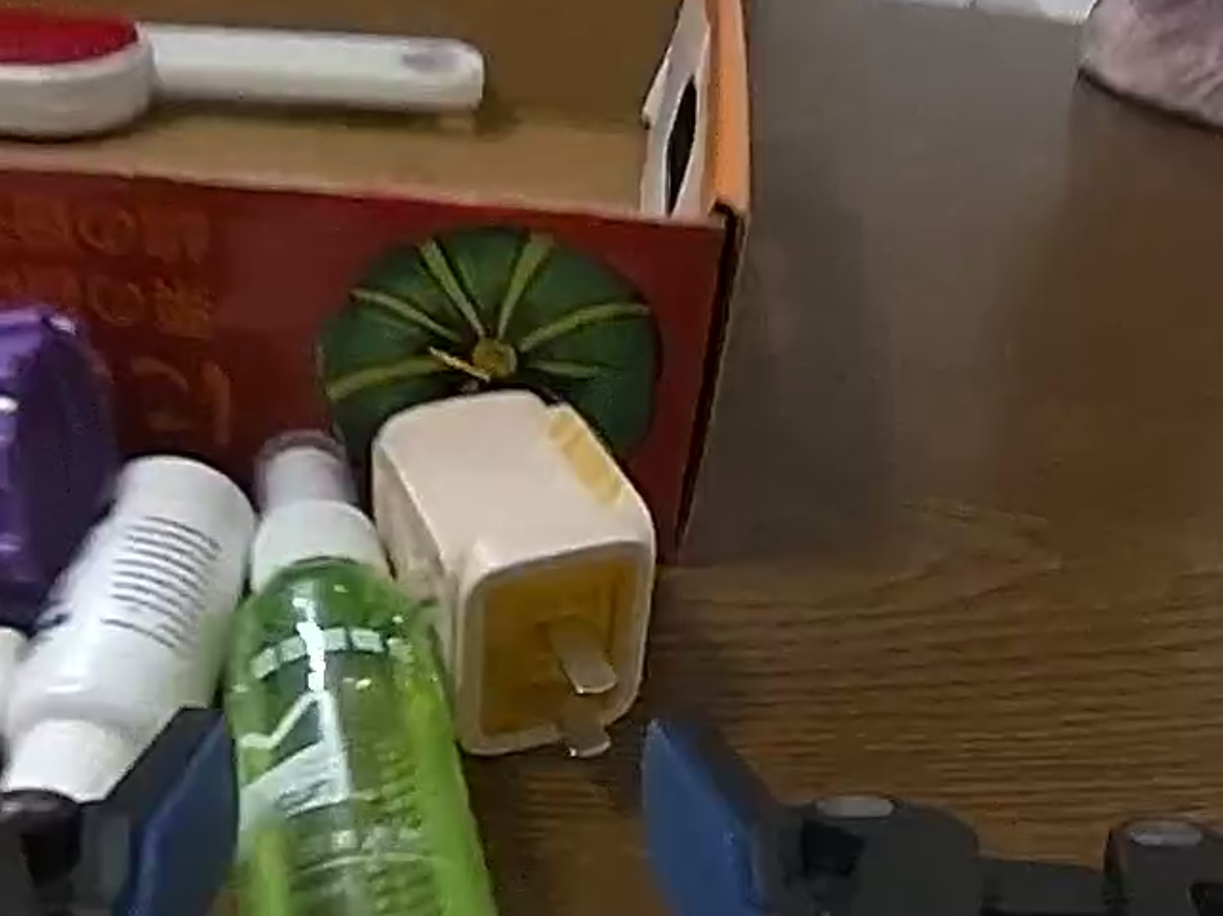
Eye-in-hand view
Sliding the green spray bottle at <372, 842> over to the white bottle at <134, 614> would move it in the image in this vertical direction: up.
The green spray bottle at <372, 842>, compared to the white bottle at <134, 614>, appears on the right side in the image.
If the robot picked up the green spray bottle at <372, 842>, it would carry it to the purple cap at <0, 452> by moving it to the left in the frame.
